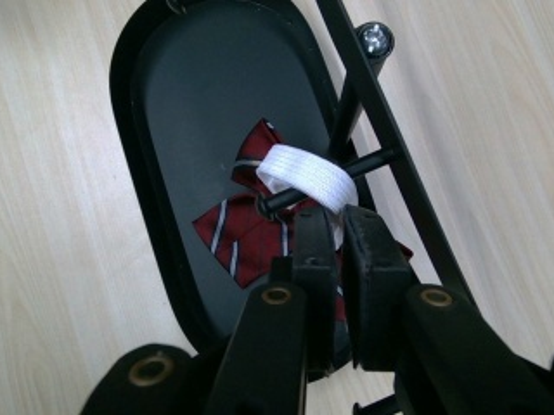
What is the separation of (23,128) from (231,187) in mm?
174

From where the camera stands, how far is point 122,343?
0.292m

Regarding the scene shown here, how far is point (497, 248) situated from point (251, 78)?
22.9 cm

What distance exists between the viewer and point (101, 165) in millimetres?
302

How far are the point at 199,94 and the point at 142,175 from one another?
3.02 inches

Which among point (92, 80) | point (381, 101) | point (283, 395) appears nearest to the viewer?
point (283, 395)

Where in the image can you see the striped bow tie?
(246, 227)

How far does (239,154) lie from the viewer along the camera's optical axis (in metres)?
0.286

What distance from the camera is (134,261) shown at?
295 millimetres

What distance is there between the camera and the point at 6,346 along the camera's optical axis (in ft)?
0.976

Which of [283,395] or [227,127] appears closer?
[283,395]

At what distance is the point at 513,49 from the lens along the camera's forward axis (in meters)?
0.284

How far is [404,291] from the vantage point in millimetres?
71

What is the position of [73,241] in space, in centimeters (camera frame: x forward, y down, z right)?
(29.9, 2.6, -15.7)

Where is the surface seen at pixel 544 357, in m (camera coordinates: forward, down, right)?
(0.269, 0.112, 0.200)

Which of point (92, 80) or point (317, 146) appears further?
point (92, 80)

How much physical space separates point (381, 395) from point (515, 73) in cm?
26.9

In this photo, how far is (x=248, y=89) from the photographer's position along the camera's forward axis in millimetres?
293
